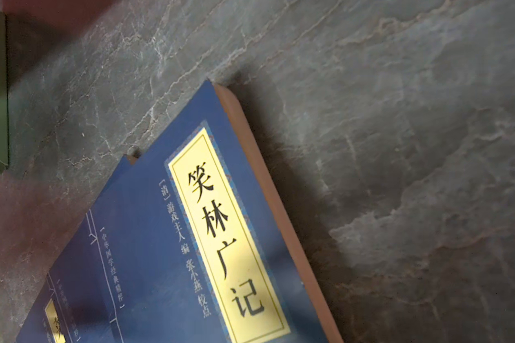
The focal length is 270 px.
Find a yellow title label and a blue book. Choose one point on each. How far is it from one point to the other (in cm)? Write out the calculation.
Yellow title label: at (254, 316), depth ≈ 11.4 cm
Blue book: at (183, 267), depth ≈ 13.6 cm
Offset in the image plane ≈ 3.9 cm
Depth offset = 13.6 − 11.4 = 2.2 cm
Straight-line distance = √(offset in the image plane² + depth offset²) = √(3.9² + 2.2²) = 4.5 cm
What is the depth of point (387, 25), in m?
0.11
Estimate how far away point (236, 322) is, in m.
0.12
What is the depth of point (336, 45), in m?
0.12
